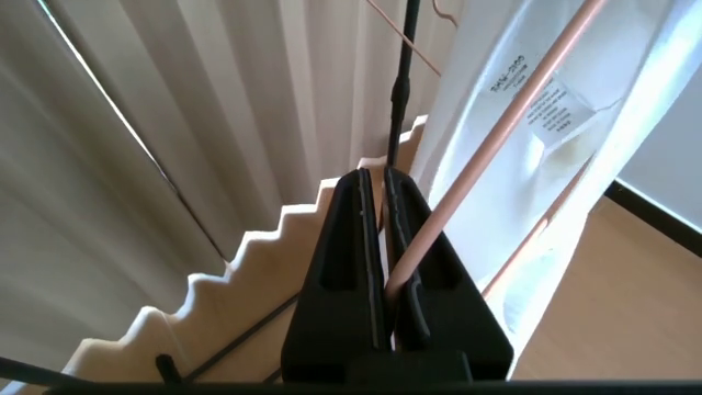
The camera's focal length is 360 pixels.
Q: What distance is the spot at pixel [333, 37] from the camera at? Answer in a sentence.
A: From where the picture was taken, the spot at pixel [333, 37] is about 0.91 meters away.
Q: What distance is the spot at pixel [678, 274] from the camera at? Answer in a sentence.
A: From where the picture was taken, the spot at pixel [678, 274] is about 1.26 meters away.
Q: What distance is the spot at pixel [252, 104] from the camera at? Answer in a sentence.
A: From where the picture was taken, the spot at pixel [252, 104] is about 0.89 meters away.
